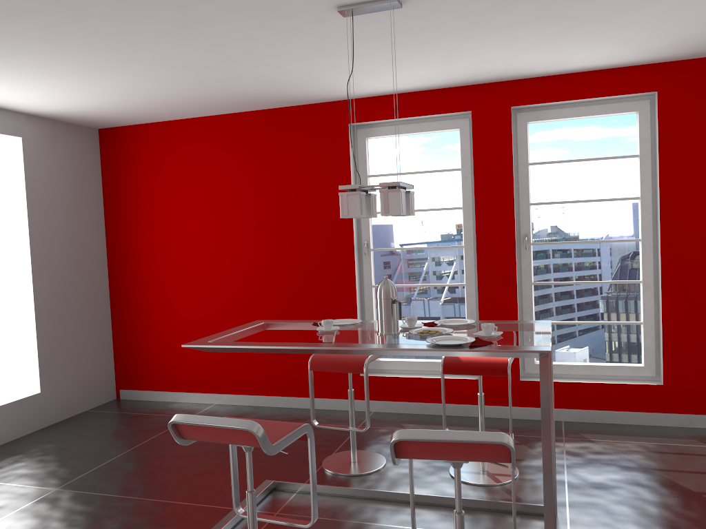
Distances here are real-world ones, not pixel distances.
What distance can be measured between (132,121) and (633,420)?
4847mm

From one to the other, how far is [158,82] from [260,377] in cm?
263

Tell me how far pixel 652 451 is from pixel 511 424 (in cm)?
118

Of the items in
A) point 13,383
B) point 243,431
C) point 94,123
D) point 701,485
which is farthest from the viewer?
point 94,123

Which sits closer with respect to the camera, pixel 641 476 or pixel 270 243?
pixel 641 476

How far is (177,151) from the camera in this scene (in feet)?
18.2

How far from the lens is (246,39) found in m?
3.39

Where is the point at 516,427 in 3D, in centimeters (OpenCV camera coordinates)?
(122, 121, 455)

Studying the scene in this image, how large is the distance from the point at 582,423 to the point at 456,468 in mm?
2805

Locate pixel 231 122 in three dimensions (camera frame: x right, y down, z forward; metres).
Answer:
(-1.07, -1.24, 5.37)

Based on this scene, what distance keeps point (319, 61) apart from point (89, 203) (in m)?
2.95

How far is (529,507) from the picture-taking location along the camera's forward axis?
3180 mm

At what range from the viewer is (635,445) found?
4.07 metres

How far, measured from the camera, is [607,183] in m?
4.57

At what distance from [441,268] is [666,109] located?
1.99m

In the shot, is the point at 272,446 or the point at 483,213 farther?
the point at 483,213

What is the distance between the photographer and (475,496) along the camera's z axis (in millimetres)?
3420

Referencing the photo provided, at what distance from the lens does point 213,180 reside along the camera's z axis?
546 centimetres

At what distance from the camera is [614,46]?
12.7 ft

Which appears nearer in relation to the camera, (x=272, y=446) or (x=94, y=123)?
(x=272, y=446)

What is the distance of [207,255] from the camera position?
5526 millimetres

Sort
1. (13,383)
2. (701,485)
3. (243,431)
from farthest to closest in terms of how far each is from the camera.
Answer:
(13,383), (701,485), (243,431)

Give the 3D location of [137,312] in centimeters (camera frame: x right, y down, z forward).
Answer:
(-204, 45, 580)
